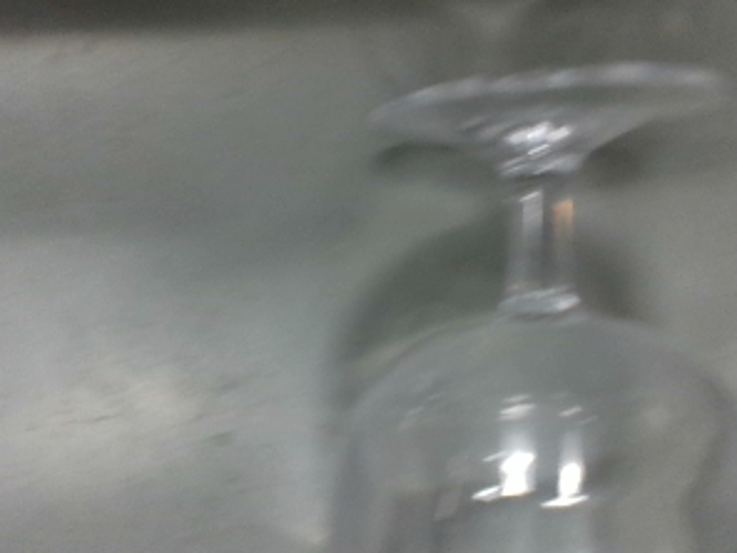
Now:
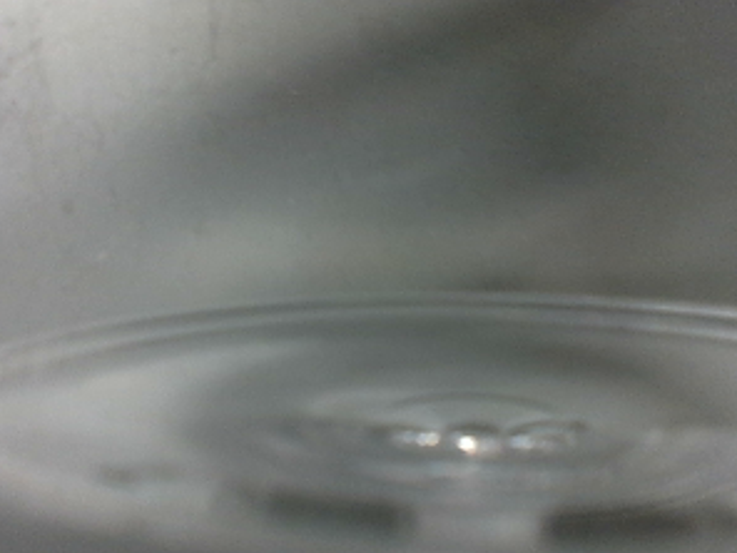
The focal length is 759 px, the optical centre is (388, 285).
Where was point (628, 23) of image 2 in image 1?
[617, 126]
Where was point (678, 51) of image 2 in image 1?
[642, 141]
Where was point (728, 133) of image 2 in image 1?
[668, 186]
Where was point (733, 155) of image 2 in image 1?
[670, 198]
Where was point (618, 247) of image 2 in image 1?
[609, 247]
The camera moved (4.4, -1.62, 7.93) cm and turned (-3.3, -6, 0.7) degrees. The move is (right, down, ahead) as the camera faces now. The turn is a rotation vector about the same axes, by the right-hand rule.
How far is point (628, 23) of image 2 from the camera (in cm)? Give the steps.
In image 1: (617, 126)
Lens distortion: small
Corrected for the turn = (617, 126) rotated by (3.3, 6, -0.7) degrees = (709, 69)
Disparity in x = 709 − 628 = 81 px
Pixels from centre = 709 − 388 = 321 px
Depth = (focal length × move right − pixels from centre × move ahead) ÷ disparity = (759 × 4.4 − 321 × 7.93) ÷ 81 = (3339.6 − 2545.53) ÷ 81 = 794.07 ÷ 81 = 9.8 cm
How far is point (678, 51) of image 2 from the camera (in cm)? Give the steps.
In image 1: (642, 141)
Lens distortion: small
Corrected for the turn = (642, 141) rotated by (3.3, 6, -0.7) degrees = (736, 84)
Disparity in x = 736 − 678 = 58 px
Pixels from centre = 736 − 388 = 348 px
Depth = (focal length × move right − pixels from centre × move ahead) ÷ disparity = (759 × 4.4 − 348 × 7.93) ÷ 58 = (3339.6 − 2759.64) ÷ 58 = 579.96 ÷ 58 = 10.0 cm
